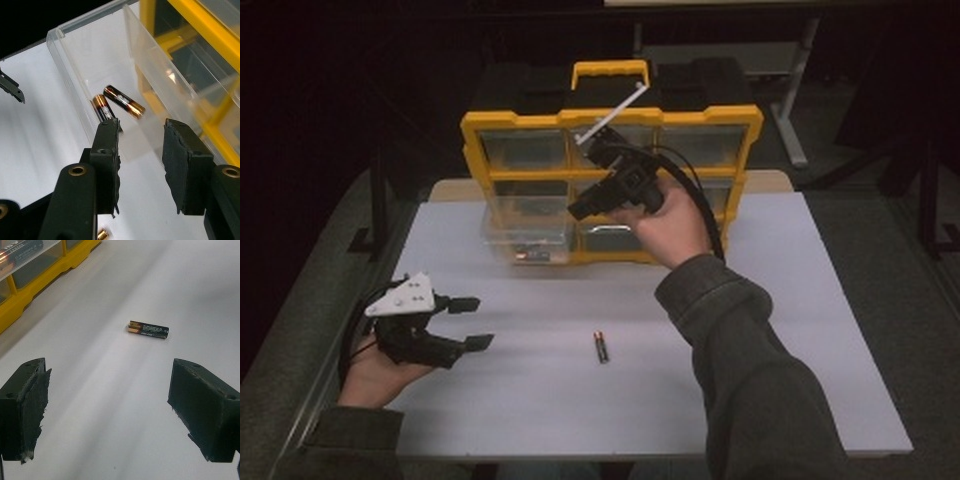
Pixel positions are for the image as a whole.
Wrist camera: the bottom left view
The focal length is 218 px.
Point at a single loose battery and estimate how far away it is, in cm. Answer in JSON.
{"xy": [148, 329], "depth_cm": 27.4}
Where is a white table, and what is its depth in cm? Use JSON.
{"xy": [202, 280], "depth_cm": 35.7}
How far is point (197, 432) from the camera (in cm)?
8.3
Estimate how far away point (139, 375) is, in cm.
24.5
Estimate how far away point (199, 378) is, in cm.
8.3
